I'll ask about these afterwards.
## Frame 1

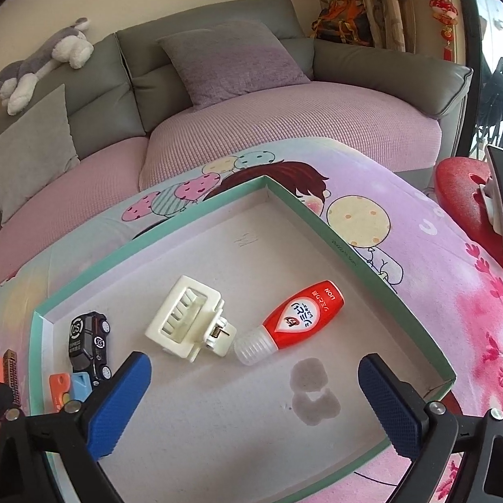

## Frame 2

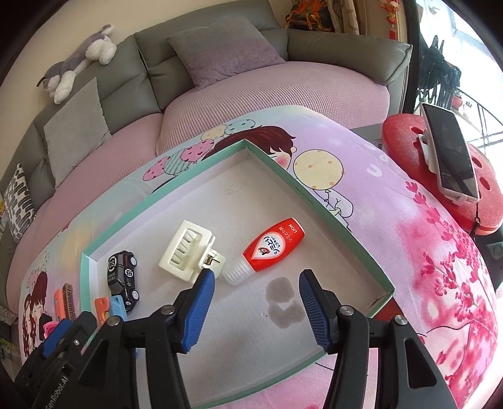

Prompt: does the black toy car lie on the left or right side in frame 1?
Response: left

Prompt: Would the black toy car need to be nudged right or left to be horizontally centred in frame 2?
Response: right

